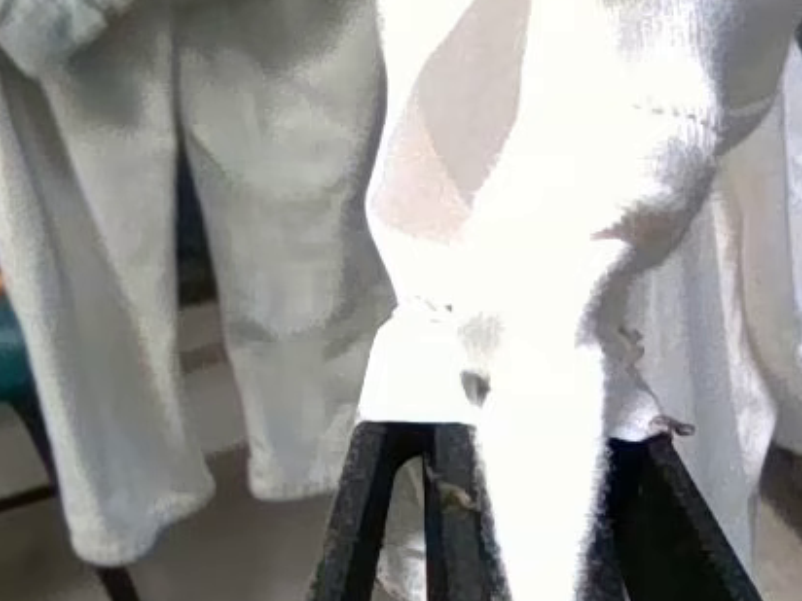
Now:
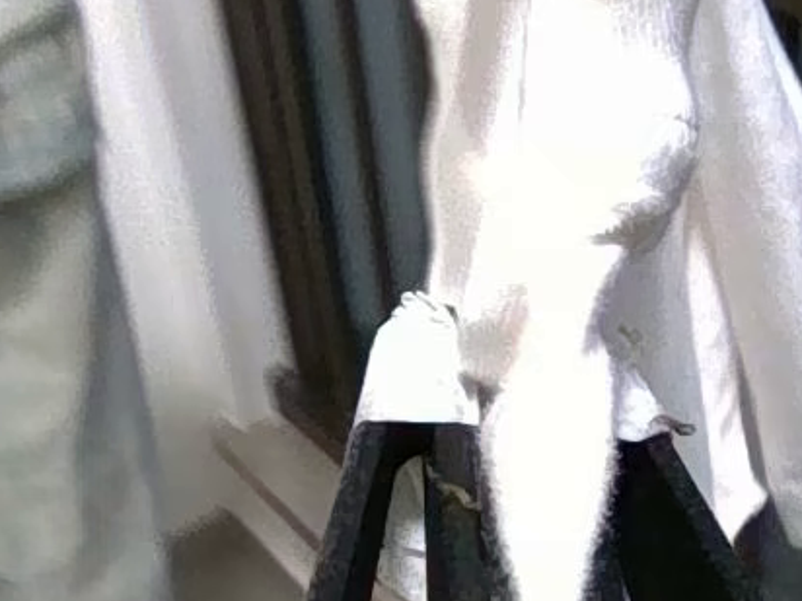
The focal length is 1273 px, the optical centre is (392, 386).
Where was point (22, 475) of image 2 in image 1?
[295, 228]
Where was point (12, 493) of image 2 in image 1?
[283, 244]
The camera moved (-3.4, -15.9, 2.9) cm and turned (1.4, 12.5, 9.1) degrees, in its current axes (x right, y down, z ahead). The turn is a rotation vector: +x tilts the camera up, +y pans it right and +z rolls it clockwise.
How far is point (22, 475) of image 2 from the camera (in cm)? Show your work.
Same point in image 1: (295, 228)
Lens distortion: small
With the camera's turn undone = (295, 228) rotated by (-1.4, -12.5, -9.1) degrees = (-15, 294)
Shift in y = 294 − 475 = -181 px
Pixels from centre = 294 − 386 = -92 px
Depth = (focal length × move down − pixels from centre × move ahead) / shift = (1273 × (-15.9) − (-92) × 2.9) / (-181) = (-20240.7 − (-266.8)) / (-181) = -19973.9 / (-181) = 110.4 cm
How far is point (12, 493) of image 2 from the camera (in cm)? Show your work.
Same point in image 1: (283, 244)
Lens distortion: small
With the camera's turn undone = (283, 244) rotated by (-1.4, -12.5, -9.1) degrees = (-25, 312)
Shift in y = 312 − 493 = -181 px
Pixels from centre = 312 − 386 = -74 px
Depth = (focal length × move down − pixels from centre × move ahead) / shift = (1273 × (-15.9) − (-74) × 2.9) / (-181) = (-20240.7 − (-214.6)) / (-181) = -20026.1 / (-181) = 110.6 cm
